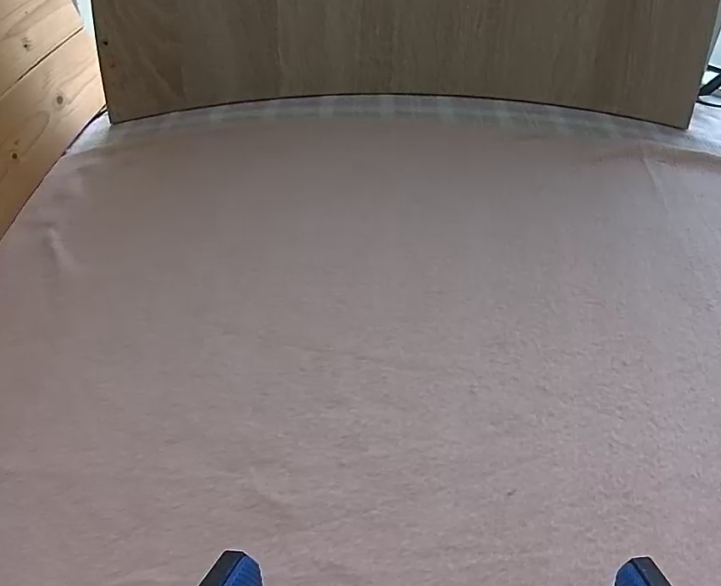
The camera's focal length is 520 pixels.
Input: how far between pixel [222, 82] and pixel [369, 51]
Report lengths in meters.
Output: Roughly 0.136m.
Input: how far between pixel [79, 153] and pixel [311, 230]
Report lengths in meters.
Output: Roughly 0.287m.
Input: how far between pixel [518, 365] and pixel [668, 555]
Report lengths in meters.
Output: Roughly 0.118m.
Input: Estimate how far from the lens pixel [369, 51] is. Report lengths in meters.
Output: Roughly 0.433m.
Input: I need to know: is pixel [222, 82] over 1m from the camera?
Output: No.
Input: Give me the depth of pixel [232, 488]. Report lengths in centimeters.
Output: Roughly 21.3cm.
